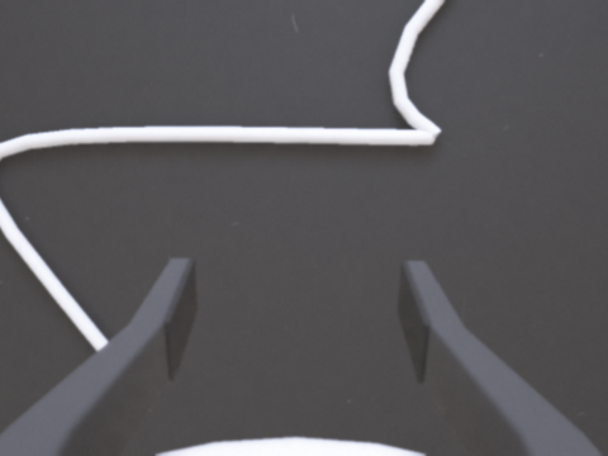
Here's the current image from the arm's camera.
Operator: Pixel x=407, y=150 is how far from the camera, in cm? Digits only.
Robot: 24.1
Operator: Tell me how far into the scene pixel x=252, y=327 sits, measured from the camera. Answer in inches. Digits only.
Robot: 9.8
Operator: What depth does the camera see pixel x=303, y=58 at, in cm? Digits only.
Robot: 24.4
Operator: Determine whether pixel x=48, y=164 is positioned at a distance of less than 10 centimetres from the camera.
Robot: no
